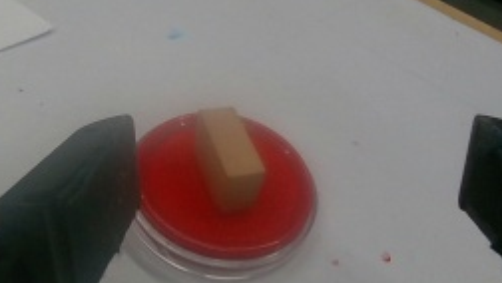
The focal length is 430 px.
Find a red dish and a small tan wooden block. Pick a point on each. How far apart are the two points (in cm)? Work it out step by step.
Red dish: pixel (174, 206), depth ≈ 16.3 cm
Small tan wooden block: pixel (230, 156), depth ≈ 15.6 cm
Offset across the image ≈ 2.9 cm
Depth offset = 16.3 - 15.6 = 0.7 cm
Distance = √(offset across the image² + depth offset²) = √(2.9² + 0.7²) = 3.0 cm
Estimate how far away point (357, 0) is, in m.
0.402
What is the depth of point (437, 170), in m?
0.247
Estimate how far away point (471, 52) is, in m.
0.386
